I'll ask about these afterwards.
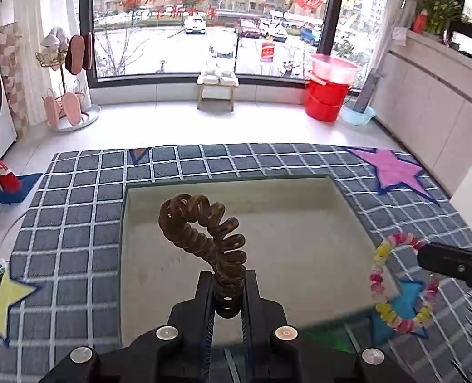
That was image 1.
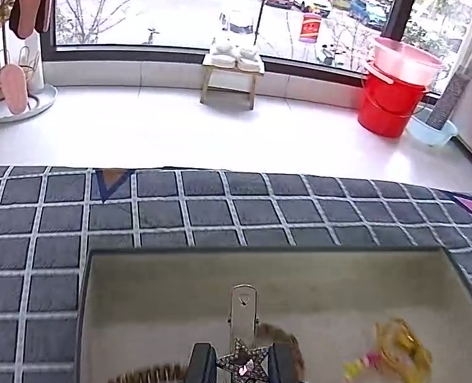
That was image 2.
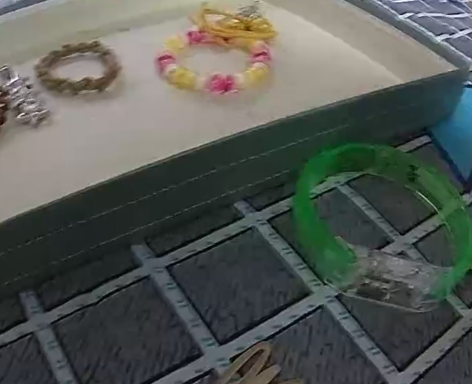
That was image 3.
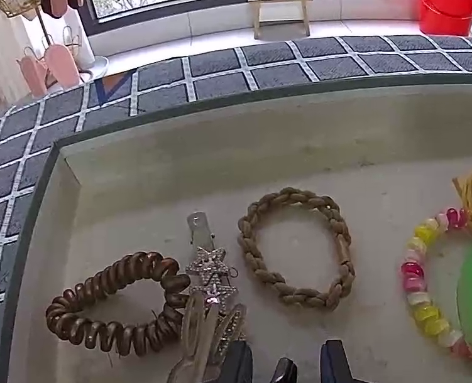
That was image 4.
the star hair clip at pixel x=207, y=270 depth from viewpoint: 0.15 metres.
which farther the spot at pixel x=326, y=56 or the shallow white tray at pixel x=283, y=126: The spot at pixel x=326, y=56.
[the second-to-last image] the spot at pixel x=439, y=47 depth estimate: 0.23 metres.
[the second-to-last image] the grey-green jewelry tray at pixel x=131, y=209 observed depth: 0.14 metres.
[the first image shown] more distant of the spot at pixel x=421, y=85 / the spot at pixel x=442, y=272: The spot at pixel x=421, y=85.
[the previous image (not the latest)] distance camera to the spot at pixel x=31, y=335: 0.12 metres.
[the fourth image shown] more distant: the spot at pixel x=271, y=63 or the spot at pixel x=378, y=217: The spot at pixel x=271, y=63.
